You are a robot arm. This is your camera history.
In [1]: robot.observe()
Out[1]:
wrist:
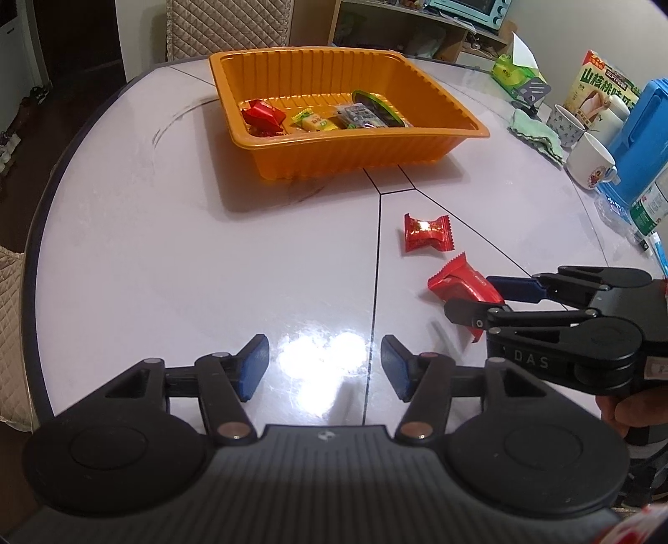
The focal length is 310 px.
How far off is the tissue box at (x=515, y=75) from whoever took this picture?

~56.1 cm

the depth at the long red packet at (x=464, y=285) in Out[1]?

~22.1 cm

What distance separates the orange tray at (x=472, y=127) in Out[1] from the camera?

~30.7 cm

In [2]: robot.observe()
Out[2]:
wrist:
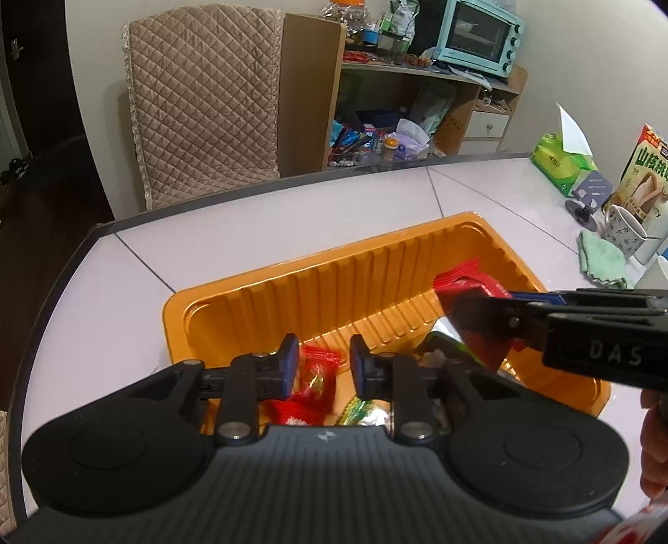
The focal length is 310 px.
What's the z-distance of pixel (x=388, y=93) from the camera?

~119.7 cm

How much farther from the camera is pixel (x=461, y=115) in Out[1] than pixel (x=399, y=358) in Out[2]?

21.3 cm

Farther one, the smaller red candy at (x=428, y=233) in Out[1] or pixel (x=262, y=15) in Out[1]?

pixel (x=262, y=15) in Out[1]

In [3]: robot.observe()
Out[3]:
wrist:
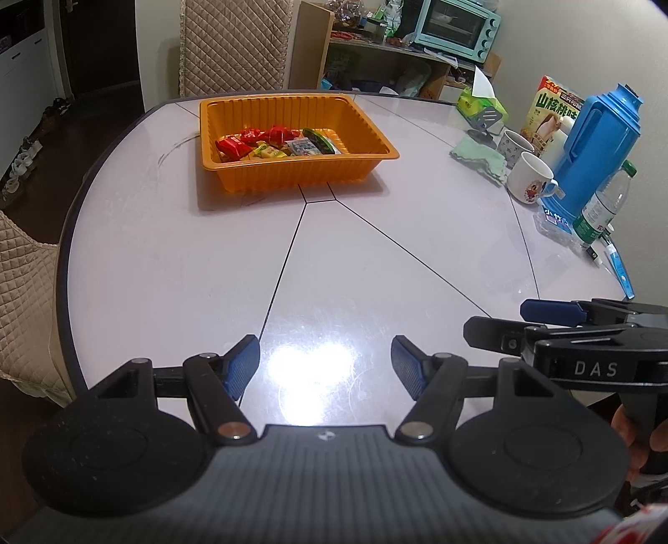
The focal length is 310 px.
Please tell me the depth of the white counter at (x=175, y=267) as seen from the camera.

~33.4 cm

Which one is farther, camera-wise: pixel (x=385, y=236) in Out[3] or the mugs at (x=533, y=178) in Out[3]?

the mugs at (x=533, y=178) in Out[3]

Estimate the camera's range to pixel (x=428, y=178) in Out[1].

~33.1 cm

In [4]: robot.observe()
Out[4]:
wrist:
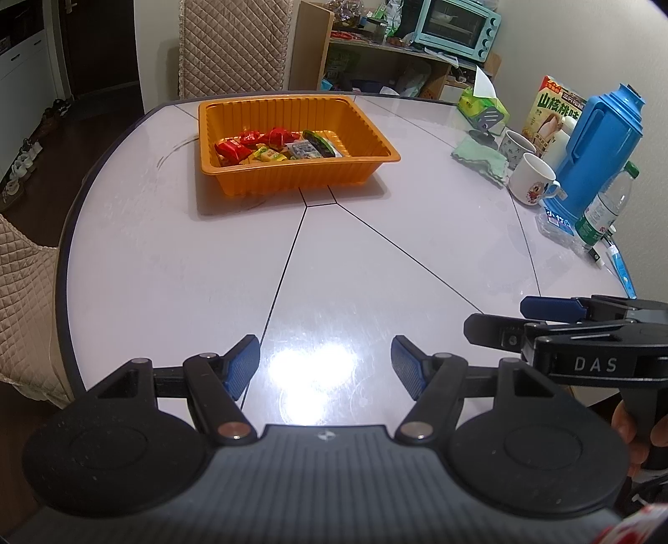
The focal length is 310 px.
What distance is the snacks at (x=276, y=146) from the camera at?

~47.7 cm

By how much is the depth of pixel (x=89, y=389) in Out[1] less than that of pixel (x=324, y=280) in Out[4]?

20.0 cm

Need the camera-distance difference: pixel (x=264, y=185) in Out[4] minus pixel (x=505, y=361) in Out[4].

~32.6 cm

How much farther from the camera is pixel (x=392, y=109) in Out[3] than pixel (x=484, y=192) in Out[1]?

35.2 cm

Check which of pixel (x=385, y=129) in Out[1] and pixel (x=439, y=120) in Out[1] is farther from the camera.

pixel (x=439, y=120) in Out[1]

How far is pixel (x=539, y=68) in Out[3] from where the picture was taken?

~92.0 cm

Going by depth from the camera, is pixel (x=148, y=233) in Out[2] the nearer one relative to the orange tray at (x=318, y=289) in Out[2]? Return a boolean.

false

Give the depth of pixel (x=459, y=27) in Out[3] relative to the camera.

~104.5 cm

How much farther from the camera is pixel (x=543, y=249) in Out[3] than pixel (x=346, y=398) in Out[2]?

27.0 cm

